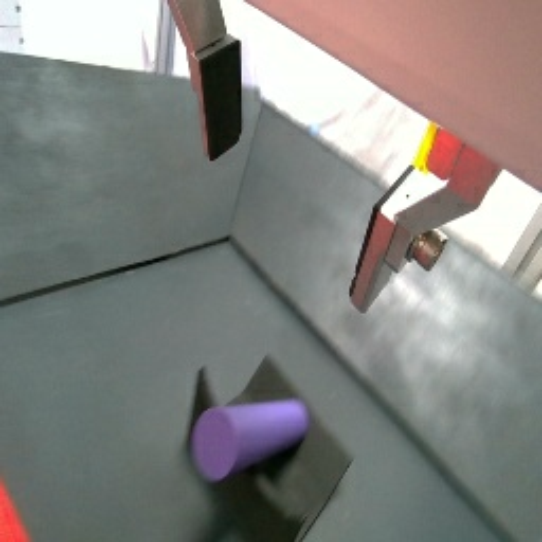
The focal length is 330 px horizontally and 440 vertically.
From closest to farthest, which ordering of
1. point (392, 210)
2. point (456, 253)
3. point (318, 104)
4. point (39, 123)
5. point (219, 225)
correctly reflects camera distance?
1. point (392, 210)
2. point (39, 123)
3. point (456, 253)
4. point (219, 225)
5. point (318, 104)

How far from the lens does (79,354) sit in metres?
0.345

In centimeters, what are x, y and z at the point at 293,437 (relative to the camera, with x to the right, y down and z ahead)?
(2.6, 10.9, 29.4)

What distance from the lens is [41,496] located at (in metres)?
0.254

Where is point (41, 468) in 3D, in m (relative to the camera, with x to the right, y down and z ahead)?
(-0.181, 0.119, 0.266)

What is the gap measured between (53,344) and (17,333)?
0.118ft

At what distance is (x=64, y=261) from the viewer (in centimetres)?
39.4

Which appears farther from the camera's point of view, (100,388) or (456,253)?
(456,253)

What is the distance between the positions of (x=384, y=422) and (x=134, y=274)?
0.356m

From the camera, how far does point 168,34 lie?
2.971 ft

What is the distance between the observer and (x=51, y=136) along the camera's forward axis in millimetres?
394

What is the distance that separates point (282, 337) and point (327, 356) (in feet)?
0.213

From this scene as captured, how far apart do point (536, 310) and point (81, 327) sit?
54.1 cm

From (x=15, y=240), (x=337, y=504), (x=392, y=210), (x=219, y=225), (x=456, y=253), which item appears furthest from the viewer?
(x=219, y=225)

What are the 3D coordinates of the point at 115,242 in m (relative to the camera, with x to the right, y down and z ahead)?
(-0.197, -0.031, 0.436)

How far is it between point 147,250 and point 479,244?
0.513 meters

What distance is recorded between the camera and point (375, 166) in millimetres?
612

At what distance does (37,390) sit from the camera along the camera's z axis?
1.005 ft

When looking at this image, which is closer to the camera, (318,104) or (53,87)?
(53,87)

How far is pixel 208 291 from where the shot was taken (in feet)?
1.555

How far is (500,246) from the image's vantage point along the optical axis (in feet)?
1.667

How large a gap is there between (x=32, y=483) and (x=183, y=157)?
0.371 meters

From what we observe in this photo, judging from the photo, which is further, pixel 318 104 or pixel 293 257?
pixel 318 104
